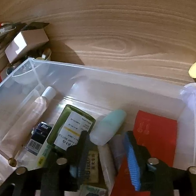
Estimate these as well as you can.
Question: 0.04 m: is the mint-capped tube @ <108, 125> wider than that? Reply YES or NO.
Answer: NO

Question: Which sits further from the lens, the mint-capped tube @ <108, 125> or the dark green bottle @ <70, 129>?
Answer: the mint-capped tube

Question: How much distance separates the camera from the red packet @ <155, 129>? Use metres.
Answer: 0.152 m

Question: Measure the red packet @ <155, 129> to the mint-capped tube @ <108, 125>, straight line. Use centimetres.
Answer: 5.6 cm

